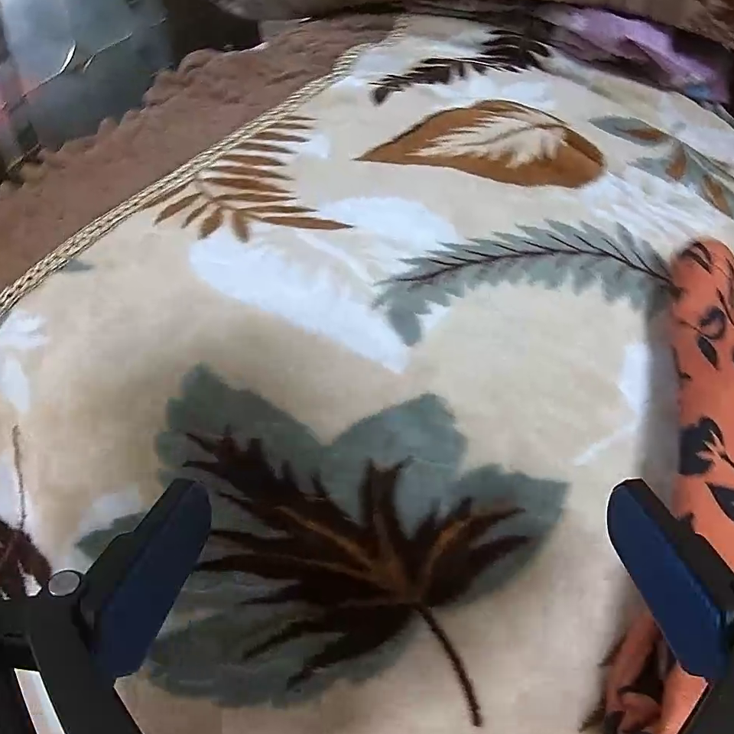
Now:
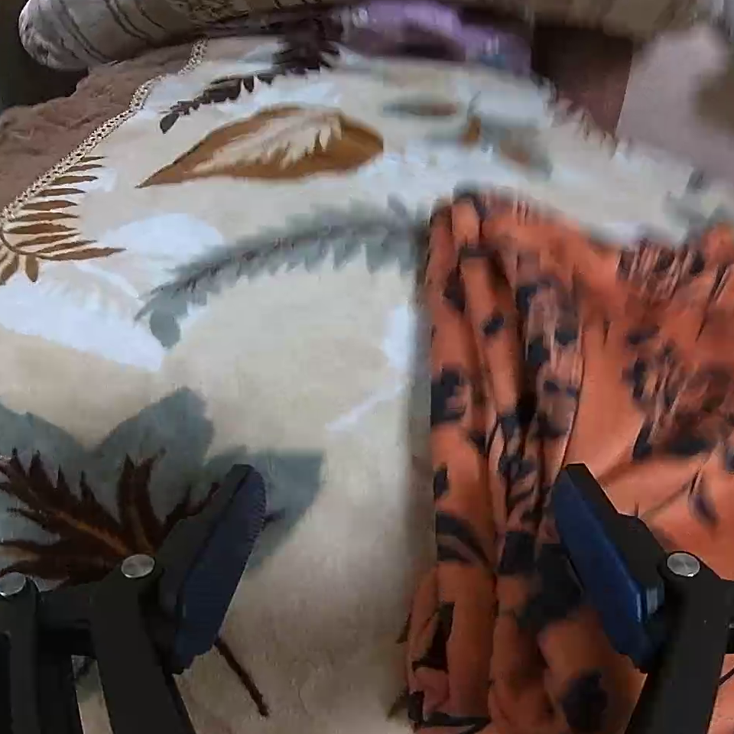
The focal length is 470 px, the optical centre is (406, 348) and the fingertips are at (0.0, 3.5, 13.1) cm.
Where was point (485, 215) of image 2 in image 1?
out of view
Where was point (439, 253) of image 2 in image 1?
[694, 300]
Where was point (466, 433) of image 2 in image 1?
[712, 486]
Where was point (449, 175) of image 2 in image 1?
[665, 210]
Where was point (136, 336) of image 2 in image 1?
[374, 327]
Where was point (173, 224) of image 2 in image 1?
[399, 208]
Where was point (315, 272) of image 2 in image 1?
[555, 292]
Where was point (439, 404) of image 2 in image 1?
[688, 454]
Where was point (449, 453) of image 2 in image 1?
[695, 503]
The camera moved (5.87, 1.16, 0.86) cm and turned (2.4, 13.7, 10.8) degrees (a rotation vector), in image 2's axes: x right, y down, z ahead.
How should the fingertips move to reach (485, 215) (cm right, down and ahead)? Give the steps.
Match in image 1: out of view, so can't triangulate
Depth ≈ 22.5 cm
Right of the camera ≈ 4.0 cm
Down from the camera ≈ -6.6 cm
From the fingertips = (right, down, depth) − fingertips = (4.0, -6.6, 22.5) − (0.0, 3.5, 13.1) = (4.0, -10.1, 9.4) cm
Would the fingertips close on that exact spot? no
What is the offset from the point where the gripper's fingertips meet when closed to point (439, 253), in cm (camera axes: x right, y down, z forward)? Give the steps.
Match in image 1: (694, 300)
Lens distortion: too large to triangulate
Depth ≈ 23.3 cm
Right of the camera = (x − centre x) × depth ÷ focal length = (439 − 406) × 23.3 ÷ 470 = 1.6 cm
Down from the camera = (y − centre y) × depth ÷ focal length = (253 − 348) × 23.3 ÷ 470 = -4.7 cm
From the fingertips = (right, down, depth) − fingertips = (1.6, -4.7, 23.3) − (0.0, 3.5, 13.1) = (1.6, -8.2, 10.2) cm
Would the fingertips close on that exact spot? no
